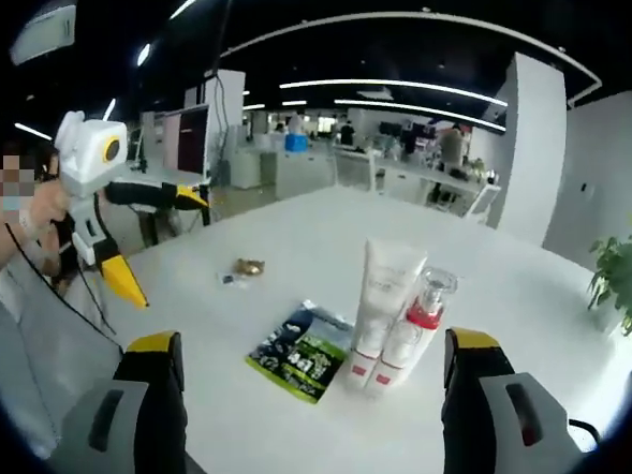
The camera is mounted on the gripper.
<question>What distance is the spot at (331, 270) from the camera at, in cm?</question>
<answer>49.3 cm</answer>
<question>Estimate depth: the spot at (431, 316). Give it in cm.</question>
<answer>19.3 cm</answer>
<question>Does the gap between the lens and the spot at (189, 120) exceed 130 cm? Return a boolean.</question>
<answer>false</answer>
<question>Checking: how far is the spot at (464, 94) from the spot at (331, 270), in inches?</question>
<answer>197.4 in</answer>
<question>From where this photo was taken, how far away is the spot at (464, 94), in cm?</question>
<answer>322.3 cm</answer>
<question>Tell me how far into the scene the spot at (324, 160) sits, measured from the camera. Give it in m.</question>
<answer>2.545 m</answer>
